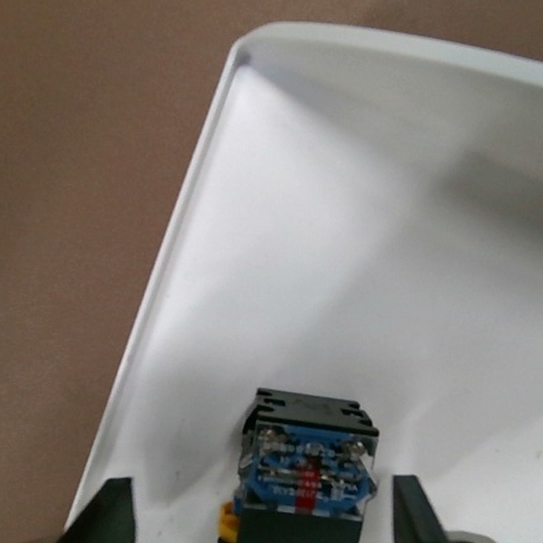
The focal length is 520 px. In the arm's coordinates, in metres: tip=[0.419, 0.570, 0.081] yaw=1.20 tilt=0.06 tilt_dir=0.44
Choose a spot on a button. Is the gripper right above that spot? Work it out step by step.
Button: at (304, 482)
Spot straight below the gripper: (262, 491)
Error right in the image ~ 0.012 m
Error up in the image ~ 0.016 m
Image right, in the arm's axes = (cos(yaw), sin(yaw)) = (cos(1.20), sin(1.20)) = (0.362, 0.932)
Image up, in the arm's axes = (-sin(yaw), cos(yaw)) = (-0.932, 0.362)
Move = error right * image right + error up * image up = 0.012 * (0.362, 0.932) + 0.016 * (-0.932, 0.362) = (-0.011, 0.017) m
New position = tip + move = (0.419, 0.570) + (-0.011, 0.017) = (0.408, 0.587) m
Length of the move = sqrt((-0.011)**2 + 0.017**2) = 0.02025 m
Lined up (within 0.02 m)? 0.02025 >= 0.02, so no
